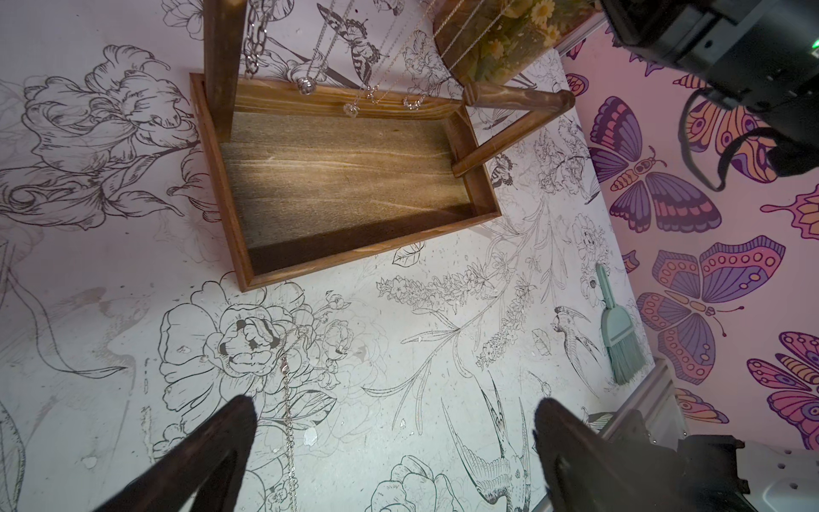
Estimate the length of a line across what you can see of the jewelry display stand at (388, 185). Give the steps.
Real size ≈ 30.6 cm
Edge pixels: (200, 134), (497, 216)
Apparent size = √((497 − 200)² + (216 − 134)²) = 308 px
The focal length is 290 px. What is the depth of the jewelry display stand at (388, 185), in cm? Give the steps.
Distance = focal length × real size / apparent size = 290 × 30.6 / 308 = 28.8 cm
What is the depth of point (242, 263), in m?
0.194
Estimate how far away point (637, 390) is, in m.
0.534
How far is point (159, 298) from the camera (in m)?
0.197
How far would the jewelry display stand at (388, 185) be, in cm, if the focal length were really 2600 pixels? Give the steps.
Distance = focal length × real size / apparent size = 2600 × 30.6 / 308 = 258.3 cm
